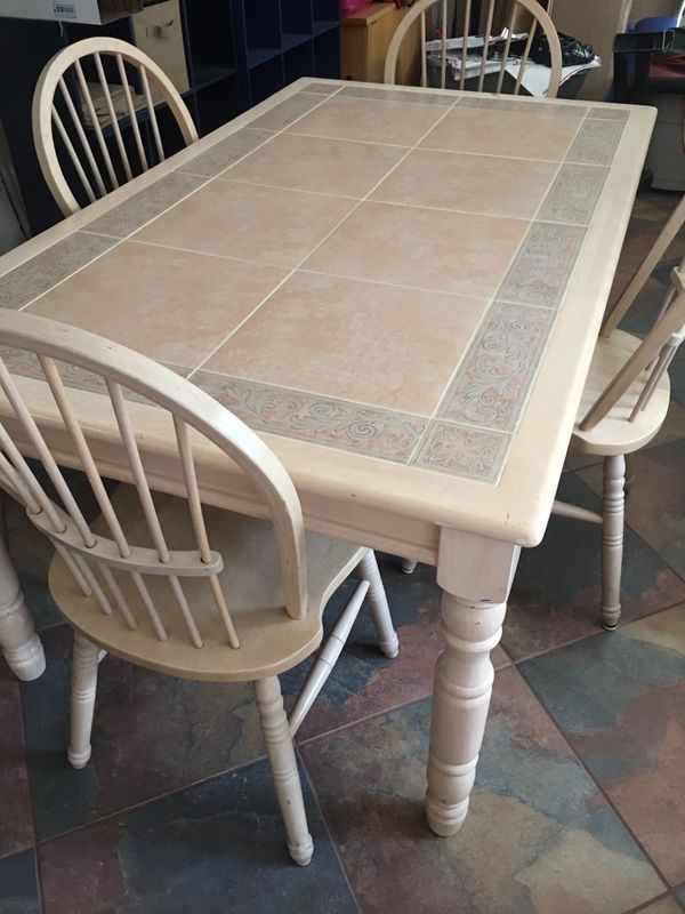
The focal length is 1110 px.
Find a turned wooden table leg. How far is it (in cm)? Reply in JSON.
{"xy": [465, 667], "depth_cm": 162.6}
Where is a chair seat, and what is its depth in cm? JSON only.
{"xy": [239, 590], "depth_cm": 172.4}
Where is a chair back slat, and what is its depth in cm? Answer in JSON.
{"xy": [199, 521], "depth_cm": 147.2}
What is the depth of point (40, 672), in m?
2.210
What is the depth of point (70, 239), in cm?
199.1
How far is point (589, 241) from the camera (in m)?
1.934
